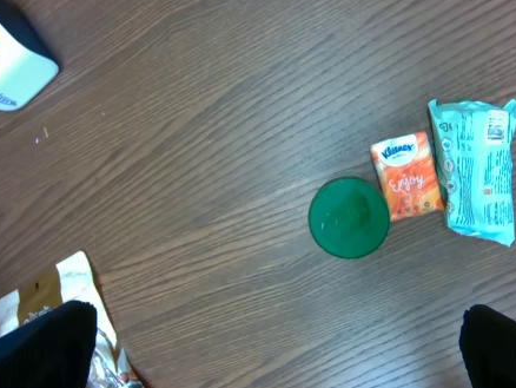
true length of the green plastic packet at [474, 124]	5 inches
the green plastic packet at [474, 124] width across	3 inches
